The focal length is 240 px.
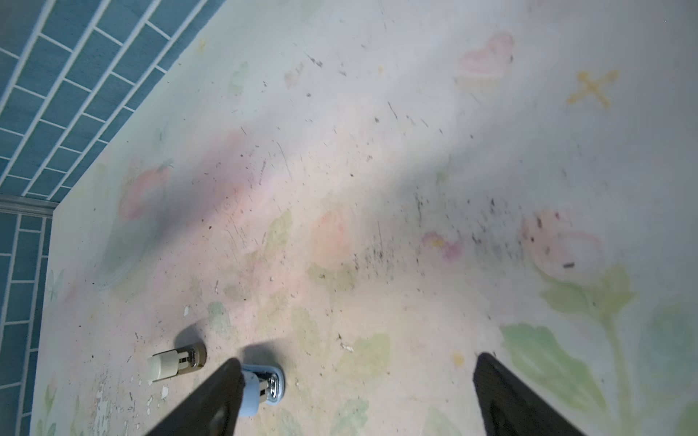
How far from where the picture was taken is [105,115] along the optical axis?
20.11 inches

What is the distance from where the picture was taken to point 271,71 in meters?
0.295

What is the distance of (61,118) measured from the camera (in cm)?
49.4

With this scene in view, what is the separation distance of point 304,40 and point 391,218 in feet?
0.734

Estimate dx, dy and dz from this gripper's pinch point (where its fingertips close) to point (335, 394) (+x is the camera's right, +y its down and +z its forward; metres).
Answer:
(-0.014, 0.072, 0.099)

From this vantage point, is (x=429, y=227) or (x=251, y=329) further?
(x=251, y=329)

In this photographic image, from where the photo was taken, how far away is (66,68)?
0.426m

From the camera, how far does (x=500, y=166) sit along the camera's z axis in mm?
163

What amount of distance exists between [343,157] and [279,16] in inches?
8.60

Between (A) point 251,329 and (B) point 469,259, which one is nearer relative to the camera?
(B) point 469,259

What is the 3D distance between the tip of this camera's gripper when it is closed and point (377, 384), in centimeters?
10.3

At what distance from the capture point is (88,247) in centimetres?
48.8

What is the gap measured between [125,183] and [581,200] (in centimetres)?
63.2

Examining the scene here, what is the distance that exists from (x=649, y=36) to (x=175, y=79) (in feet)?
1.842

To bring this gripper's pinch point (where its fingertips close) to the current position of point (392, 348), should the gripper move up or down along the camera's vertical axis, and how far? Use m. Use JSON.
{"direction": "down", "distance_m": 0.031}

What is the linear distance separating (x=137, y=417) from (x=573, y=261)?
492 mm

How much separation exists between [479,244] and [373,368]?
11.2 centimetres

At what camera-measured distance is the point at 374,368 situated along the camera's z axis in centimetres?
18.2

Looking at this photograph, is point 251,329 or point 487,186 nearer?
point 487,186

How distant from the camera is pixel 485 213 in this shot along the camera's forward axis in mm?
163

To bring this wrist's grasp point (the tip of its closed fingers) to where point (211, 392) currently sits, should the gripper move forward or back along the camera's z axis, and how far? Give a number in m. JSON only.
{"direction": "back", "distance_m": 0.019}

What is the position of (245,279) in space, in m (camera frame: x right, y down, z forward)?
(-0.116, 0.051, 0.261)

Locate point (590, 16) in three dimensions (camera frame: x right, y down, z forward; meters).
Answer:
(0.146, -0.124, 0.153)

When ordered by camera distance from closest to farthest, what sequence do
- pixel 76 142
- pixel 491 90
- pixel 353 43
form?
pixel 491 90, pixel 353 43, pixel 76 142

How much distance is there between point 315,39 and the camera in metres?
0.267

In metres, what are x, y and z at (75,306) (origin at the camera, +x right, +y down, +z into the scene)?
(-0.537, 0.139, 0.473)

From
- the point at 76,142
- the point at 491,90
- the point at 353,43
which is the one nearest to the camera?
the point at 491,90
